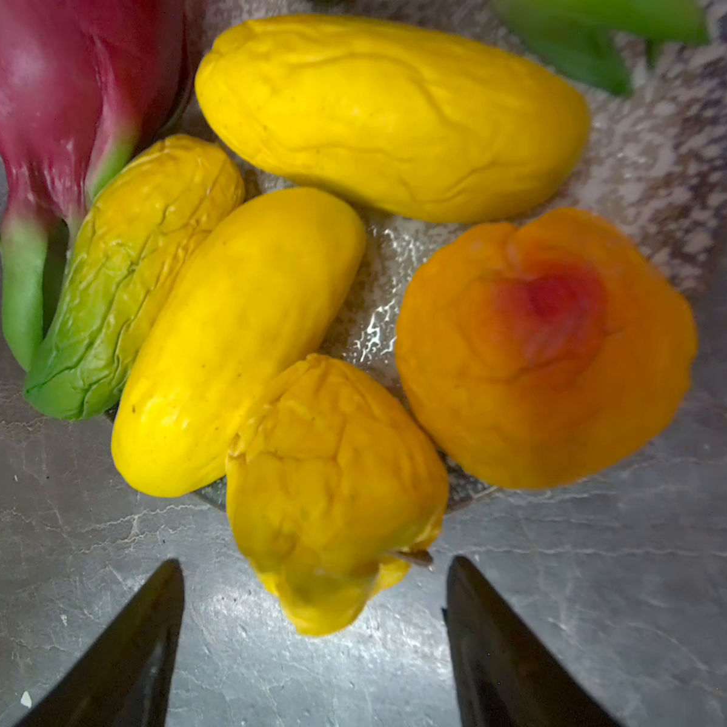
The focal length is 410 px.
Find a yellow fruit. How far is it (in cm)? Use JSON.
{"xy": [337, 480], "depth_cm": 9.6}
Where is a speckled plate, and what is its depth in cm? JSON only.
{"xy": [657, 177], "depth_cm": 12.5}
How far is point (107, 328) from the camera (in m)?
0.15
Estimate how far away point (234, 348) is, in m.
0.12
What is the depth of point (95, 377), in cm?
15.5
